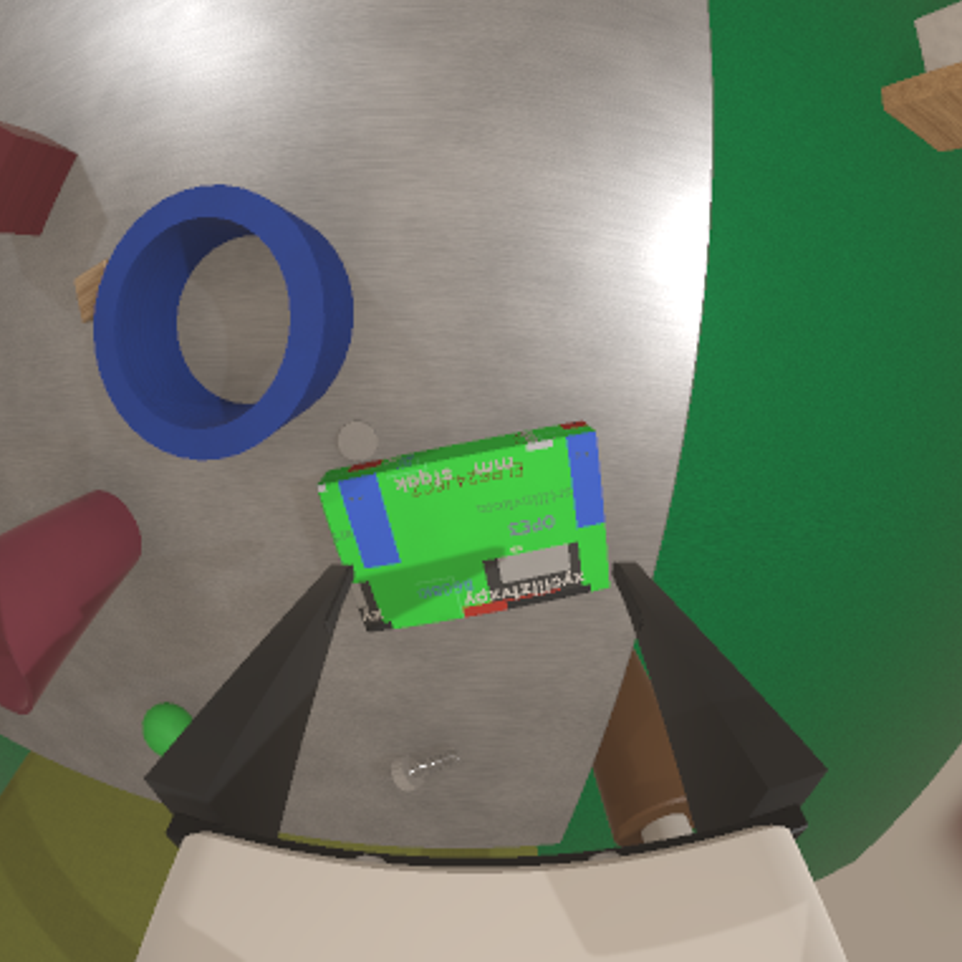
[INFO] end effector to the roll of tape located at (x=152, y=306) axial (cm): 3.5
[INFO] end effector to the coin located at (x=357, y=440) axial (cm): 5.8
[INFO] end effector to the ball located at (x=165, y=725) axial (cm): 2.0
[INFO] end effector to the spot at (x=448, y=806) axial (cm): 5.7
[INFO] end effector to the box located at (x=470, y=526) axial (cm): 4.1
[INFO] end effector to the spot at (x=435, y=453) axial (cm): 5.4
